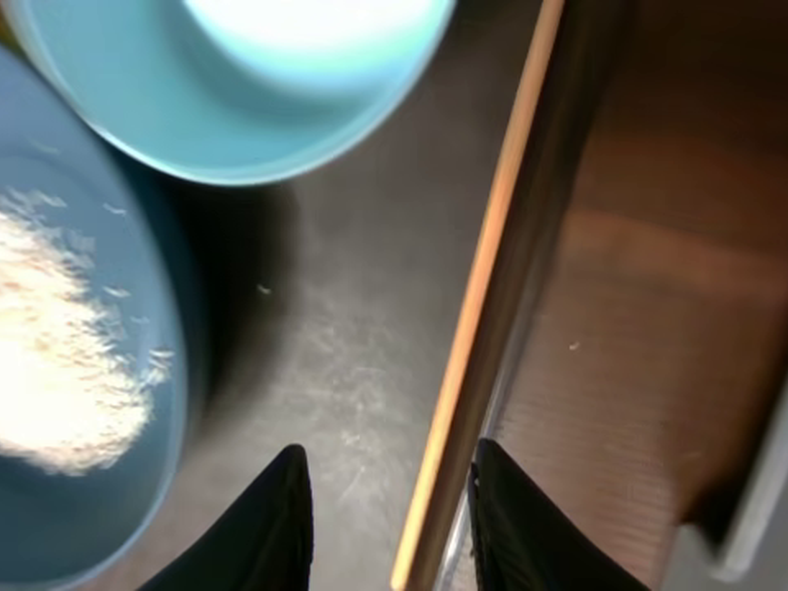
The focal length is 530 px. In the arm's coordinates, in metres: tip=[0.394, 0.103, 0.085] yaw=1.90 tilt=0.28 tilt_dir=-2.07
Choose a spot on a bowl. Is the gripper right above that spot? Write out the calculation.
Bowl: pixel (230, 100)
Spot straight below the gripper: (435, 335)
Error right in the picture ≈ -0.065 m
Error up in the picture ≈ 0.077 m
Picture right, in the arm's axes = (cos(yaw), sin(yaw)) = (cos(1.90), sin(1.90)) = (-0.323, 0.946)
Picture up, in the arm's axes = (-sin(yaw), cos(yaw)) = (-0.946, -0.323)
Move = error right * picture right + error up * picture up = -0.065 * (-0.323, 0.946) + 0.077 * (-0.946, -0.323) = (-0.052, -0.086) m
Target = tip + move = (0.394, 0.103) + (-0.052, -0.086) = (0.342, 0.017) m
Distance to move = sqrt((-0.052)^2 + (-0.086)^2) = 0.100 m
Lined up (within 0.02 m)? 0.100 >= 0.02, so no
